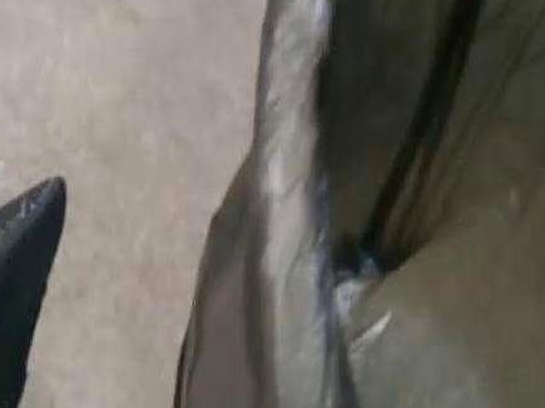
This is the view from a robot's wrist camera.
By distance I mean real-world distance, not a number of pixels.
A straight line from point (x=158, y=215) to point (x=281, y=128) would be 222 millimetres long.
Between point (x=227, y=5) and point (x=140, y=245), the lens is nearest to point (x=140, y=245).
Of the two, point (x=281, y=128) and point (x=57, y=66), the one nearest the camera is point (x=281, y=128).
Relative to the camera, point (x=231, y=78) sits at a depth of 389 millimetres.
